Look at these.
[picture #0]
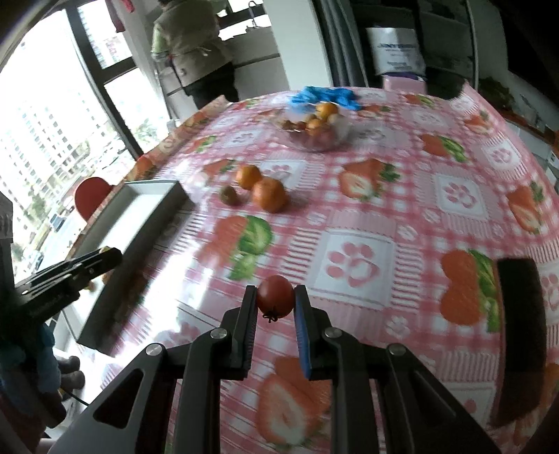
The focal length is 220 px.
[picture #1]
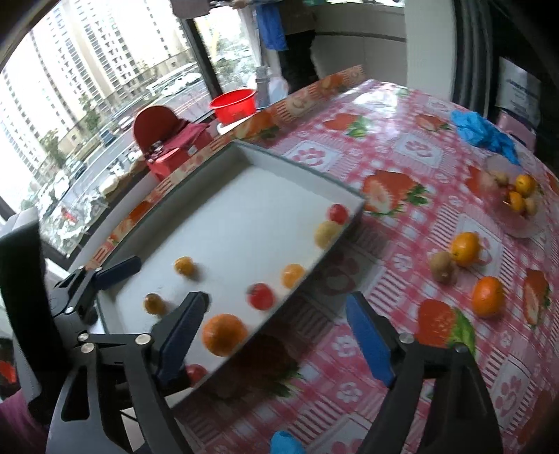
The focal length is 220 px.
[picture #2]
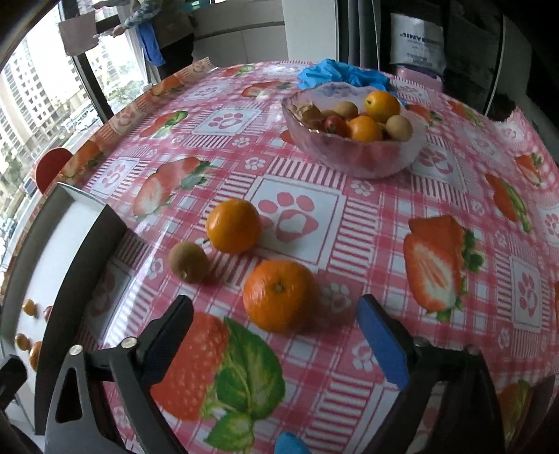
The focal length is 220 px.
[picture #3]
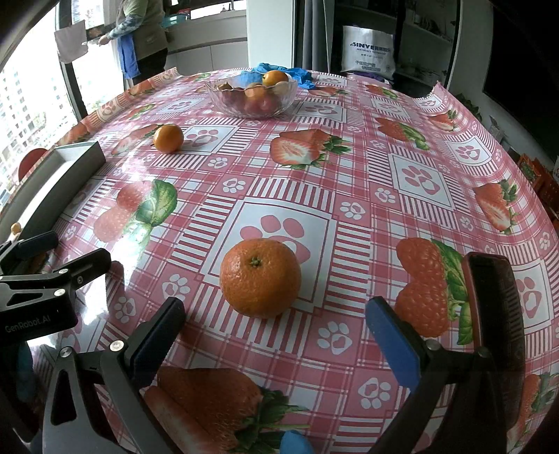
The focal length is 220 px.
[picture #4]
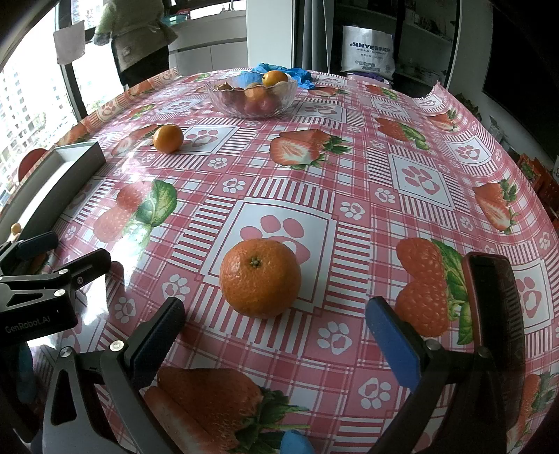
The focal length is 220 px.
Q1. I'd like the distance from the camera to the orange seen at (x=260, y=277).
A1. Roughly 91mm from the viewpoint.

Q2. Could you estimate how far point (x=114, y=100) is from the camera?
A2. Close to 333mm.

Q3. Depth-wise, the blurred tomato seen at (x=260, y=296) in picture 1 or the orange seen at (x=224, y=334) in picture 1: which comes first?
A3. That's the orange.

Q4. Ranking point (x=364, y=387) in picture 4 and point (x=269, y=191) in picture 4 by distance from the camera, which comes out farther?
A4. It would be point (x=269, y=191) in picture 4.

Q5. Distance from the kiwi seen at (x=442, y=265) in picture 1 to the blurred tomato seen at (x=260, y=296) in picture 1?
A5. approx 161mm

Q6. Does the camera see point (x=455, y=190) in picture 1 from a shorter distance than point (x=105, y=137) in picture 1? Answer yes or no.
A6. Yes

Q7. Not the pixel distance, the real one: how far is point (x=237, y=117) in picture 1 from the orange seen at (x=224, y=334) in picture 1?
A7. Close to 1428mm.

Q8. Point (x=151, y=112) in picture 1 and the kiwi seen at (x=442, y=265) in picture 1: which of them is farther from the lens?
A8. Looks like point (x=151, y=112) in picture 1.

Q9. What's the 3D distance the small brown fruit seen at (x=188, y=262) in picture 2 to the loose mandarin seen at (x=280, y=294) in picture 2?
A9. About 61mm apart.

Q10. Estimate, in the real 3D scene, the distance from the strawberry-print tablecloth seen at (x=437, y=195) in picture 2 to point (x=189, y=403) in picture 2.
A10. About 243mm.

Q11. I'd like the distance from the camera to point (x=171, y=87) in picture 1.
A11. Point (x=171, y=87) in picture 1 sits about 2141mm away.

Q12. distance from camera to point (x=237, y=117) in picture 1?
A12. I'd estimate 1254mm.

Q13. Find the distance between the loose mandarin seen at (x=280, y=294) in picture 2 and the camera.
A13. Somewhere near 93mm.

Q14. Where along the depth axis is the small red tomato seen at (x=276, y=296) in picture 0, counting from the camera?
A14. The small red tomato seen at (x=276, y=296) in picture 0 sits about 104mm away.

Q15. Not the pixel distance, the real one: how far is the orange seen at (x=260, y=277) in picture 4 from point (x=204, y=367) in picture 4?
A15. I get 58mm.

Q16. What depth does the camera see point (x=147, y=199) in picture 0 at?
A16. 364mm or so.

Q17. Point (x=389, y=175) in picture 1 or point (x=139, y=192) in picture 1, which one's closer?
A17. It looks like point (x=389, y=175) in picture 1 is nearer.

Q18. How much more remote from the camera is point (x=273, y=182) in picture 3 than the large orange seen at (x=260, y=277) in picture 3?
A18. My estimate is 79mm.

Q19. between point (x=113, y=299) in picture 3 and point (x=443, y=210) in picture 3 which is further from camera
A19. Point (x=443, y=210) in picture 3, it's more distant.

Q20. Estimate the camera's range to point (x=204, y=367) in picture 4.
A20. That's 92mm.

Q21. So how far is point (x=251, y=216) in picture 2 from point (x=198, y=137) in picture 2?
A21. Approximately 169mm.

